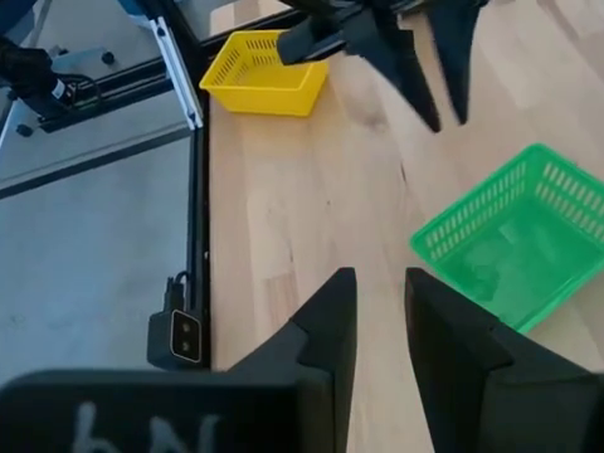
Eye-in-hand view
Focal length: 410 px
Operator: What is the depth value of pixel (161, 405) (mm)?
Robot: around 35 millimetres
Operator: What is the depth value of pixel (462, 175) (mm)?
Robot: around 414 millimetres
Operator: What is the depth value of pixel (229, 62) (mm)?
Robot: around 574 millimetres
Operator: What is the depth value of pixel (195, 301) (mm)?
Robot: around 424 millimetres
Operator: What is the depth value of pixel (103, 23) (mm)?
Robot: around 2537 millimetres
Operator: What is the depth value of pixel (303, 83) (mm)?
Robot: around 485 millimetres
